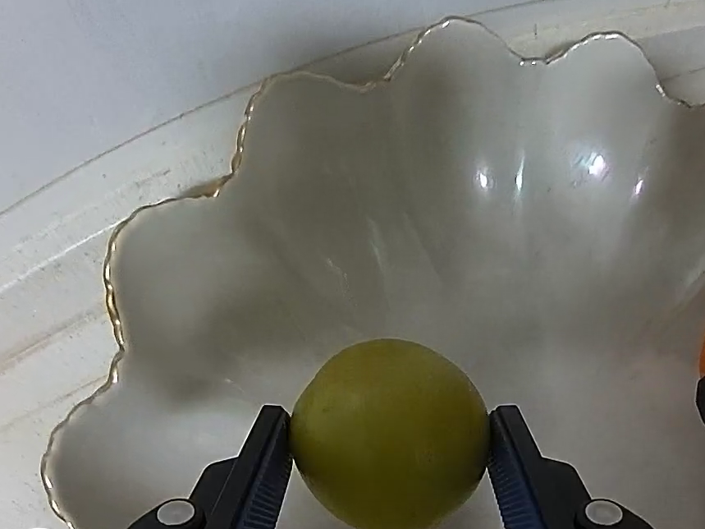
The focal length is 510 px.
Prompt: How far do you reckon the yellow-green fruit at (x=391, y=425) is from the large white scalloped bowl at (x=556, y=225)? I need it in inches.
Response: Approx. 4.8 inches

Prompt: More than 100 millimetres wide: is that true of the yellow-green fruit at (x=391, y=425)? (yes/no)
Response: No

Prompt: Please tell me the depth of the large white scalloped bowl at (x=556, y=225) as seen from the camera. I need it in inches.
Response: Approx. 7.3 inches

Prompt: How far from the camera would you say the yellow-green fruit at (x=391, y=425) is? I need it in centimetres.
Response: Approx. 9.6 centimetres

